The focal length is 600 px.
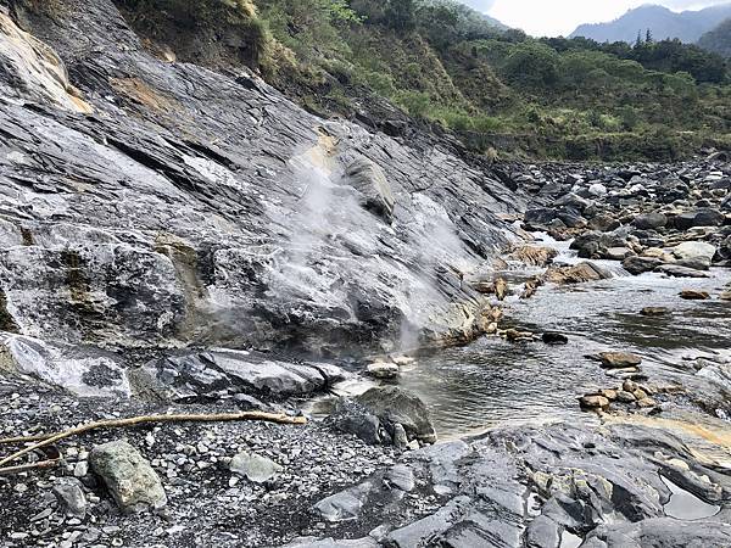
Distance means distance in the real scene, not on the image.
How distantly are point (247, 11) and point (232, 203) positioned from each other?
51.1 ft

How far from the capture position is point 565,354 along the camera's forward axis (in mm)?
11148

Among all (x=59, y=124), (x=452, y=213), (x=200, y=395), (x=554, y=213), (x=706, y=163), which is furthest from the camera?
(x=706, y=163)

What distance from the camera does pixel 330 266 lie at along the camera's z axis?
445 inches

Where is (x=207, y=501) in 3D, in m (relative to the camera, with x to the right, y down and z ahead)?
(-1.41, 2.02, 5.30)

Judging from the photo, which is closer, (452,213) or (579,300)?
(579,300)

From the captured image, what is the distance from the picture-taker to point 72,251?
8.50m

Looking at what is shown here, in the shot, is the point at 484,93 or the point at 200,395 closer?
the point at 200,395

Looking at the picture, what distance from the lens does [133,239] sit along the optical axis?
9305 millimetres

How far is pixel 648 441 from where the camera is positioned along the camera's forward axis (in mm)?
6973

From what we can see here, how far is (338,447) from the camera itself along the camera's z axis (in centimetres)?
648

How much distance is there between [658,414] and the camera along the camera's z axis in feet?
27.8

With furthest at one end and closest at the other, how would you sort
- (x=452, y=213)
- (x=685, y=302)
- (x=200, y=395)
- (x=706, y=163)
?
(x=706, y=163) → (x=452, y=213) → (x=685, y=302) → (x=200, y=395)

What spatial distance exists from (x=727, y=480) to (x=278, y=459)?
4.68 meters

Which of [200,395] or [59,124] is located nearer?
[200,395]

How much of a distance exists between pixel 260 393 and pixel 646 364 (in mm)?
6909

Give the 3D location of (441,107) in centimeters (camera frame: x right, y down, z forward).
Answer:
(642, -1401, 5019)

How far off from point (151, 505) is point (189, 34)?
71.3ft

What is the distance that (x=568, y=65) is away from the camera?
67.4 meters

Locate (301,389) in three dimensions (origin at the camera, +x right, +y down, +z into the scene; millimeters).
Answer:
(-924, 1663, 8602)

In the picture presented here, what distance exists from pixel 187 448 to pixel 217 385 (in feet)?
6.50

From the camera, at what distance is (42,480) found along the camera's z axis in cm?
511

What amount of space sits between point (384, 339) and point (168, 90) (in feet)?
39.2
